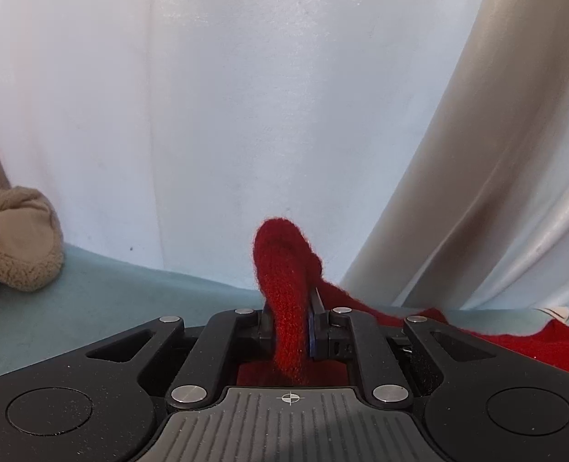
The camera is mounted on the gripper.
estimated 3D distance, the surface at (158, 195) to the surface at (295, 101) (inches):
5.6
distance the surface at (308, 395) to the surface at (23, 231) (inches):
12.0
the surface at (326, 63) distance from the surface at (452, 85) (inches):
3.0
